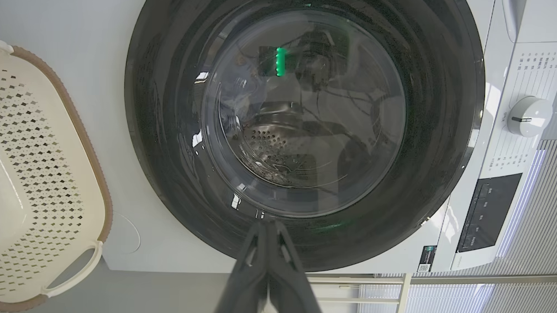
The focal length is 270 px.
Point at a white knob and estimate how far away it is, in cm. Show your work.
Pixel: (532, 111)
Edge pixels: (523, 135), (536, 97)
Apparent size = √((536 - 523)² + (135 - 97)²) = 40 px
Physical size ≈ 4.7 cm
Depth = focal length × physical size / apparent size = 270 × 4.7 / 40 = 31.7 cm
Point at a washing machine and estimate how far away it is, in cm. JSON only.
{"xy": [321, 109], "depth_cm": 37.9}
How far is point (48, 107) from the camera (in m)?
0.361
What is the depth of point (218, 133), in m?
0.417
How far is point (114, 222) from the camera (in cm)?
49.6
